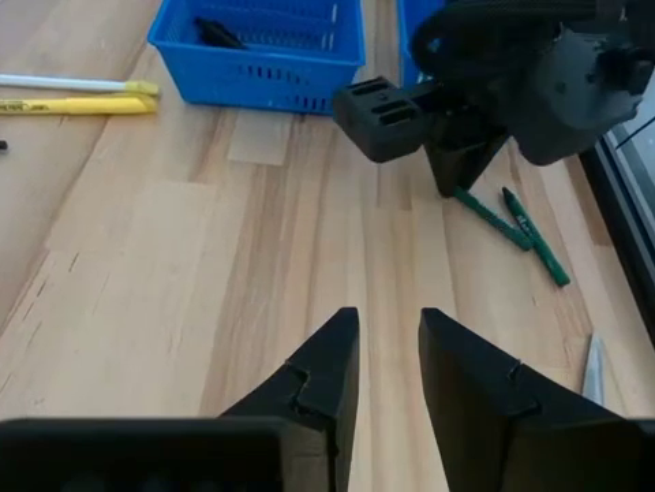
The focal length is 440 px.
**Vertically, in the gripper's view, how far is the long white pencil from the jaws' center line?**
2.2 inches up.

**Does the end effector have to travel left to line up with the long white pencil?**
Yes.

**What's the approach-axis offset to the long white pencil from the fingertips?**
10.5 inches.

